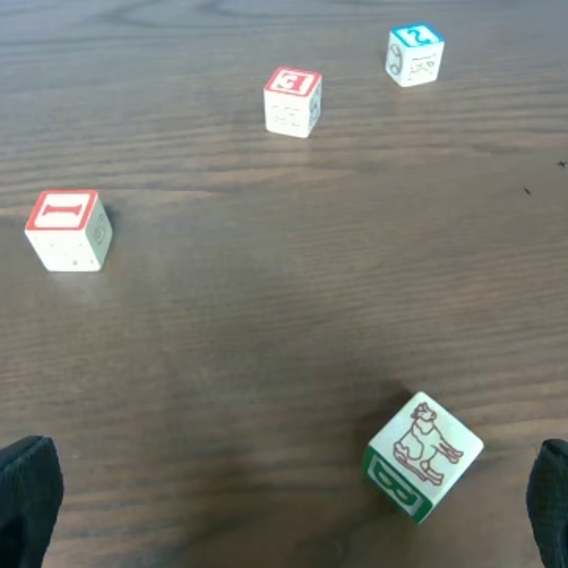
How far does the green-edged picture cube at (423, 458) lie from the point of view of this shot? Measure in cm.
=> 17.8 cm.
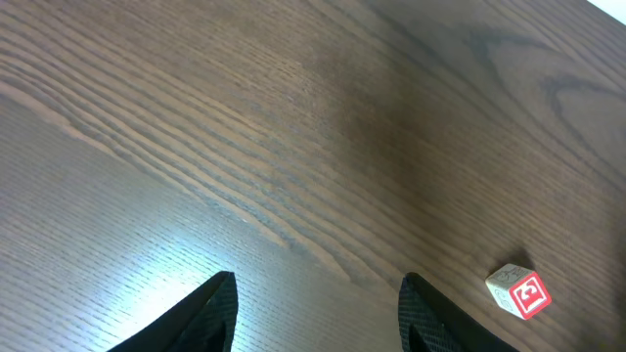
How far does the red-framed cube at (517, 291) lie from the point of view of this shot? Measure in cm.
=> 25.7 cm.
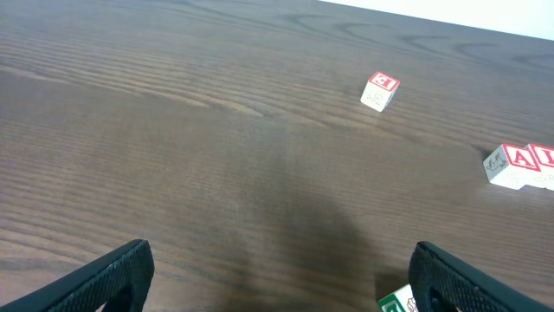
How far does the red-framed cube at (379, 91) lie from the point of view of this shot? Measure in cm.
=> 32.3 cm.
